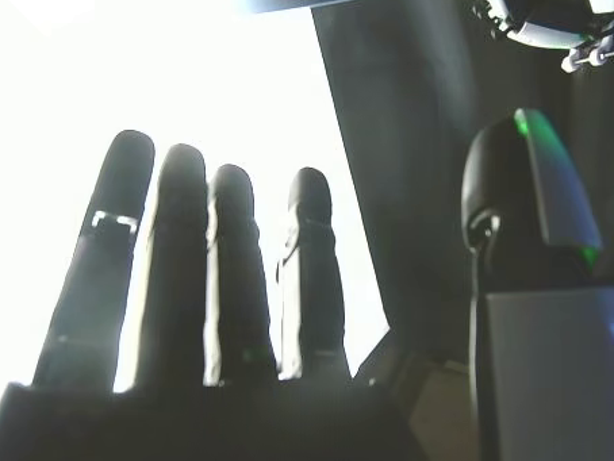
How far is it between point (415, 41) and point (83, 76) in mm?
508

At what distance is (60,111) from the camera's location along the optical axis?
0.344 meters

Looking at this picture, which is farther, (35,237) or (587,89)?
(587,89)

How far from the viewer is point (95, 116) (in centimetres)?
36.2

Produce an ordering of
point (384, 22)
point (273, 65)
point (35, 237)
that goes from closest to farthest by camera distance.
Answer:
point (35, 237) → point (273, 65) → point (384, 22)

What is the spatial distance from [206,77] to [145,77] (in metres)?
0.060

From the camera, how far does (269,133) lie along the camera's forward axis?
495mm

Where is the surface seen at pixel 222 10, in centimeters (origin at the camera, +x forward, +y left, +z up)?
(43.4, 7.9, 20.8)

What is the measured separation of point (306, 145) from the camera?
1.768 feet

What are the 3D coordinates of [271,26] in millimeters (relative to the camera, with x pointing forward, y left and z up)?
(482, 37, 216)

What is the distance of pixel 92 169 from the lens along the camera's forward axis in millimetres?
364

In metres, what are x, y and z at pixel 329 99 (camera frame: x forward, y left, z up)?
(0.563, -0.028, 0.164)

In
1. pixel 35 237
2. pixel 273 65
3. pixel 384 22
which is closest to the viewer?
pixel 35 237

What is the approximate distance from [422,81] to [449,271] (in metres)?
0.379

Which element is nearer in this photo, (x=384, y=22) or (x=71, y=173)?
(x=71, y=173)

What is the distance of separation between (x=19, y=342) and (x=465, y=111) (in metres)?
0.651

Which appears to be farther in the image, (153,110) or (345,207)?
(345,207)

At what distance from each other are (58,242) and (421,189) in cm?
61.5

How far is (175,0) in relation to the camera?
397mm

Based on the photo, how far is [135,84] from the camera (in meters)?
0.382

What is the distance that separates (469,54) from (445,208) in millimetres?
277

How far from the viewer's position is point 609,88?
602 mm

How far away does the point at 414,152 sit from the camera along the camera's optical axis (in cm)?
78.5
